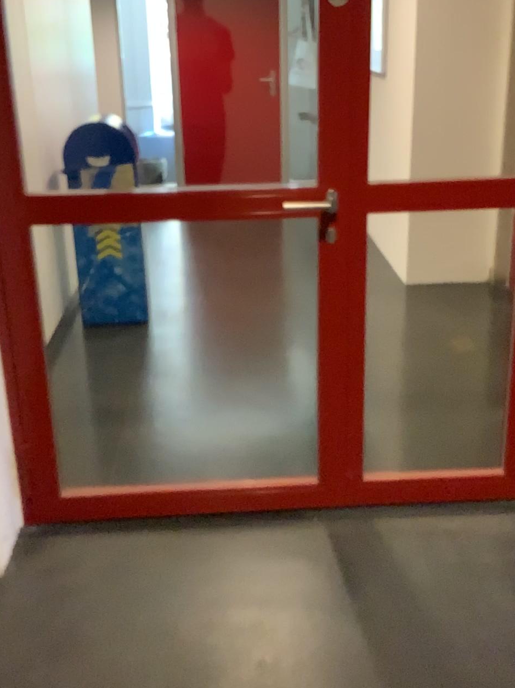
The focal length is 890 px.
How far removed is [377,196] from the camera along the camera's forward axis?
8.67 feet

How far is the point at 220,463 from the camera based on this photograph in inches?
130

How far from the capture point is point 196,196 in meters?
2.58

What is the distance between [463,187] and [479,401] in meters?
1.38

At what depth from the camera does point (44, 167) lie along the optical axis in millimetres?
4334

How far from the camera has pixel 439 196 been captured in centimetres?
267

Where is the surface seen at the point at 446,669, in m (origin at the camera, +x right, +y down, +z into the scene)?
(0.48, 0.82, 2.24)

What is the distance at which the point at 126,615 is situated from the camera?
2.47m

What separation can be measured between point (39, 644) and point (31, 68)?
287cm

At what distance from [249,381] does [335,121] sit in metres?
1.73

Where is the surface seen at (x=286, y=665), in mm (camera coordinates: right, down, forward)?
(74, 819, 2262)

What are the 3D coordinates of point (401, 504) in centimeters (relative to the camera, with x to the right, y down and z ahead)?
(48, 54, 297)

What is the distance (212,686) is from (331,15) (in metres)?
1.81

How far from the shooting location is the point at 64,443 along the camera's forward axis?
11.4ft

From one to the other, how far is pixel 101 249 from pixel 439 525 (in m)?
2.68

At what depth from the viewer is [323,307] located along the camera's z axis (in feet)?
9.05

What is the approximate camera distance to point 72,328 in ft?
15.6

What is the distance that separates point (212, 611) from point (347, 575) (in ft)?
1.40
